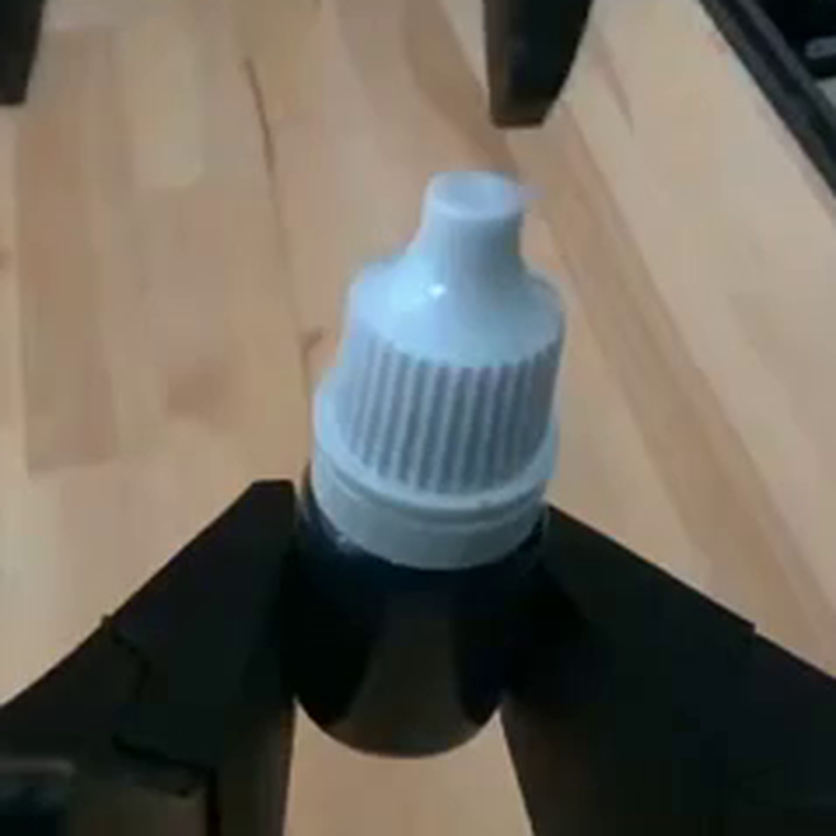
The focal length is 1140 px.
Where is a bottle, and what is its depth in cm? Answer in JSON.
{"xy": [431, 407], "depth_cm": 7.3}
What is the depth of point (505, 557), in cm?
8.1
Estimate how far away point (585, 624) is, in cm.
7.8
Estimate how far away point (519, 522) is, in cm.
7.9
